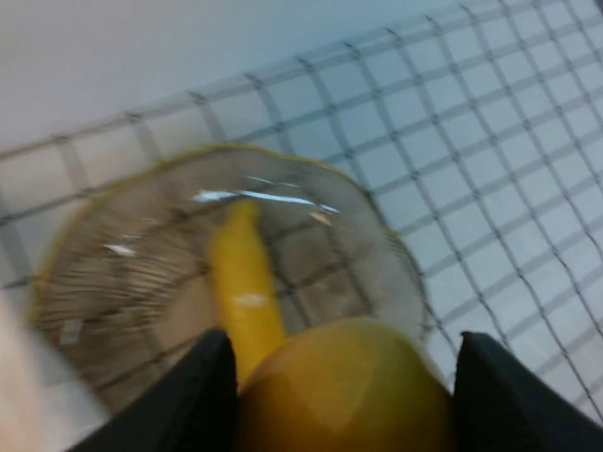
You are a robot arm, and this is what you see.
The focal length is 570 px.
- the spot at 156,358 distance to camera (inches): 13.6
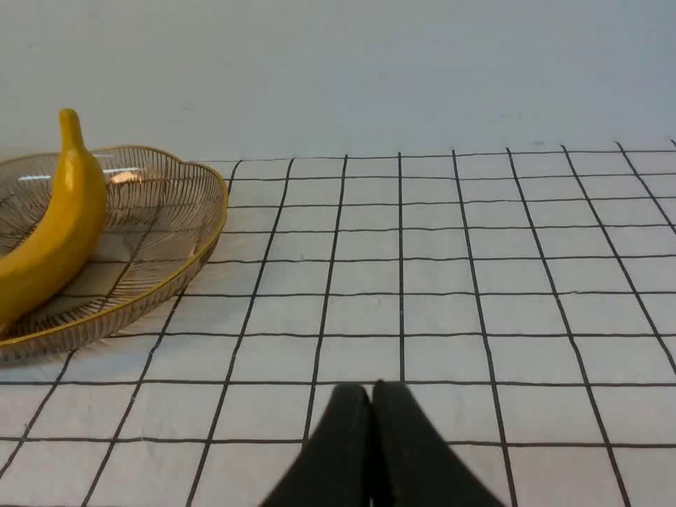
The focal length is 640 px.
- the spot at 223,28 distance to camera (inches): 20.6
